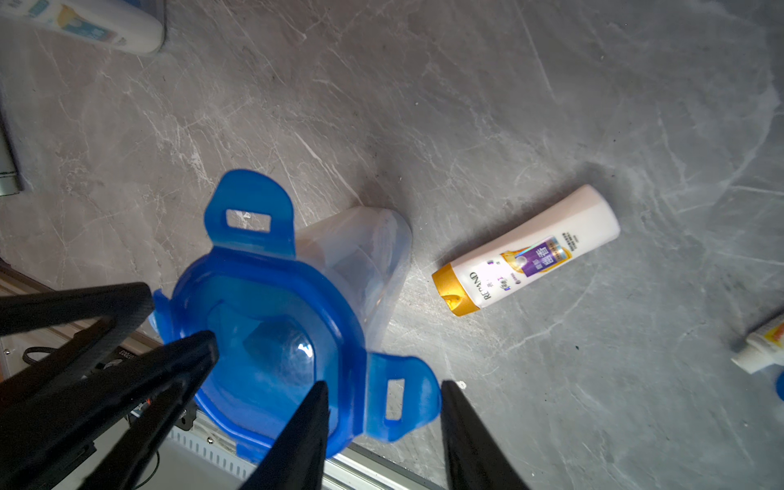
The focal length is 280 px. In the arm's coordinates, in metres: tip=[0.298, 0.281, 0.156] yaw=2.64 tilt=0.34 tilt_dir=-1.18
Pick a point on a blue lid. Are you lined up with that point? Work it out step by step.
Blue lid: at (281, 320)
Going straight down, the gripper lands at: (385, 395)
Error right in the picture ≈ -0.036 m
Error up in the picture ≈ 0.024 m
Picture right, in the arm's axes = (cos(yaw), sin(yaw)) = (cos(2.64), sin(2.64)) = (-0.877, 0.481)
Picture up, in the arm's axes = (-sin(yaw), cos(yaw)) = (-0.481, -0.877)
Move = error right × picture right + error up × picture up = -0.036 × (-0.877, 0.481) + 0.024 × (-0.481, -0.877) = (0.020, -0.038) m
Goal = tip + move = (0.298, 0.281) + (0.020, -0.038) = (0.318, 0.243) m
Length of the move = √(0.020² + (-0.038)²) = 0.043 m
Lined up (within 0.02 m)? 0.043 ≥ 0.02, so no
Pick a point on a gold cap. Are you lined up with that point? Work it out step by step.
Gold cap: at (453, 293)
Going straight down, the gripper lands at: (385, 395)
Error right in the picture ≈ 0.020 m
Error up in the picture ≈ -0.015 m (measured in the arm's xy plane; from this camera angle, the point appears above the landing spot)
Picture right, in the arm's axes = (cos(yaw), sin(yaw)) = (cos(2.64), sin(2.64)) = (-0.877, 0.481)
Picture up, in the arm's axes = (-sin(yaw), cos(yaw)) = (-0.481, -0.877)
Move = error right × picture right + error up × picture up = 0.020 × (-0.877, 0.481) + (-0.015) × (-0.481, -0.877) = (-0.010, 0.023) m
Goal = tip + move = (0.298, 0.281) + (-0.010, 0.023) = (0.288, 0.304) m
Length of the move = √((-0.010)² + 0.023²) = 0.025 m
Lined up (within 0.02 m)? 0.025 ≥ 0.02, so no
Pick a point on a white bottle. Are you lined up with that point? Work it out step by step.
White bottle: at (578, 225)
Going straight down, the gripper lands at: (385, 395)
Error right in the picture ≈ 0.092 m
Error up in the picture ≈ 0.039 m
Picture right, in the arm's axes = (cos(yaw), sin(yaw)) = (cos(2.64), sin(2.64)) = (-0.877, 0.481)
Picture up, in the arm's axes = (-sin(yaw), cos(yaw)) = (-0.481, -0.877)
Move = error right × picture right + error up × picture up = 0.092 × (-0.877, 0.481) + 0.039 × (-0.481, -0.877) = (-0.099, 0.010) m
Goal = tip + move = (0.298, 0.281) + (-0.099, 0.010) = (0.199, 0.291) m
Length of the move = √((-0.099)² + 0.010²) = 0.100 m
Lined up (within 0.02 m)? 0.100 ≥ 0.02, so no
